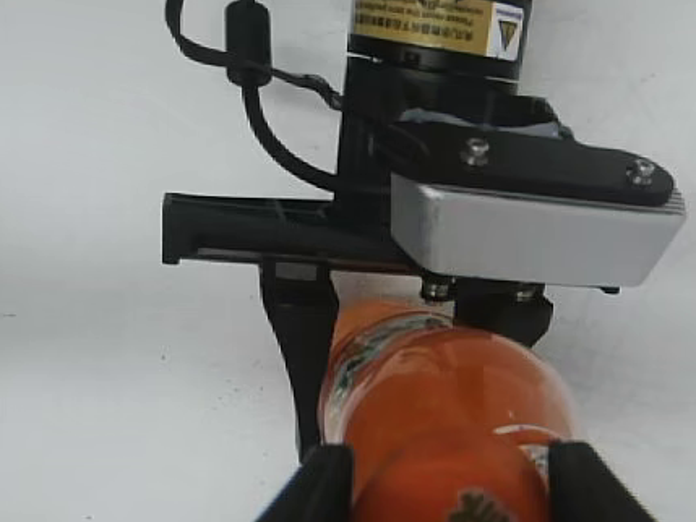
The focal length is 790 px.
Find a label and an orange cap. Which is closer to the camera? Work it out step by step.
Label: pixel (395, 13), depth ≈ 24.0 cm
Orange cap: pixel (451, 521), depth ≈ 10.4 cm
Comparison: 10.4 < 24.0
Answer: orange cap
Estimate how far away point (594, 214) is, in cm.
19.4
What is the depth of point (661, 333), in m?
0.386
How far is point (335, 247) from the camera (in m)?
0.265
